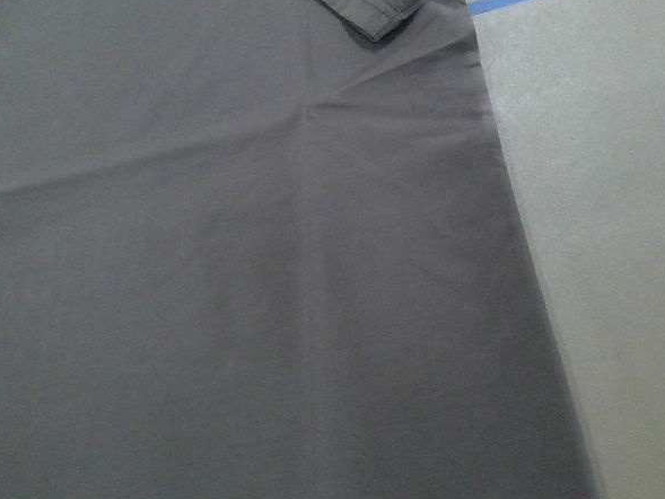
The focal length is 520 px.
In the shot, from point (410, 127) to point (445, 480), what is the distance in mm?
192

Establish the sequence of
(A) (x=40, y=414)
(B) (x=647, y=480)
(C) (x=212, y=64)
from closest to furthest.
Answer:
(B) (x=647, y=480), (A) (x=40, y=414), (C) (x=212, y=64)

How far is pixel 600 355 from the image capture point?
24.6cm

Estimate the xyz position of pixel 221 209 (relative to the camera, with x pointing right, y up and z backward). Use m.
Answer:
(-0.068, 0.025, -0.322)

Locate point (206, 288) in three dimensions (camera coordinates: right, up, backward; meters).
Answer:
(-0.074, -0.023, -0.308)

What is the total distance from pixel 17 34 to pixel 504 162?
1.273 feet

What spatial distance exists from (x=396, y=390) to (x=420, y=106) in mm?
164

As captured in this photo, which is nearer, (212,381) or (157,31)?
(212,381)

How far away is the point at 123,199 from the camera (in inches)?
13.46

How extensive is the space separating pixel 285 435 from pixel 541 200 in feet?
0.60

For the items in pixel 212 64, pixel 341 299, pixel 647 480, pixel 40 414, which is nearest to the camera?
pixel 647 480

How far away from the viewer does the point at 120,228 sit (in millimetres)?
335

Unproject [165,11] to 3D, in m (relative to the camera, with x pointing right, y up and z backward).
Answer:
(-0.122, 0.174, -0.386)

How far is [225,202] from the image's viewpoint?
1.058ft

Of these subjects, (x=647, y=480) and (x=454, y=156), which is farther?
(x=454, y=156)

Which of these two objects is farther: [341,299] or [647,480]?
[341,299]

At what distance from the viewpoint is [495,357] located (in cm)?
25.7

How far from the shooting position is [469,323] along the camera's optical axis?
26.5cm

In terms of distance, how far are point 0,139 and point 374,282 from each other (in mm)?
302

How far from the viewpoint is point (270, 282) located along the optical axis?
0.30 metres

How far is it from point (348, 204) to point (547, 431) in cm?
15.6

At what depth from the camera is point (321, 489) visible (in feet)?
0.85

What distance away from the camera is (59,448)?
29.8 cm
